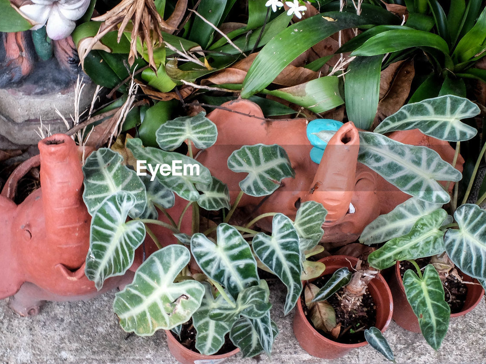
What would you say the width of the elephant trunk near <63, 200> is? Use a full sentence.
The real width of the elephant trunk near <63, 200> is roughly 4.2 cm.
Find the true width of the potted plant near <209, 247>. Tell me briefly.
Width-wise, the potted plant near <209, 247> comes in at 25.3 cm.
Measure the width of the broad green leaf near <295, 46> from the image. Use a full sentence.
The broad green leaf near <295, 46> has a width of 5.4 cm.
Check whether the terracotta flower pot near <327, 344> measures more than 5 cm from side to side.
yep
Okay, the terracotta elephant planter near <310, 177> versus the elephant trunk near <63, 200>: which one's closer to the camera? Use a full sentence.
Of the terracotta elephant planter near <310, 177> and the elephant trunk near <63, 200>, the one in front from the camera's view is the elephant trunk.
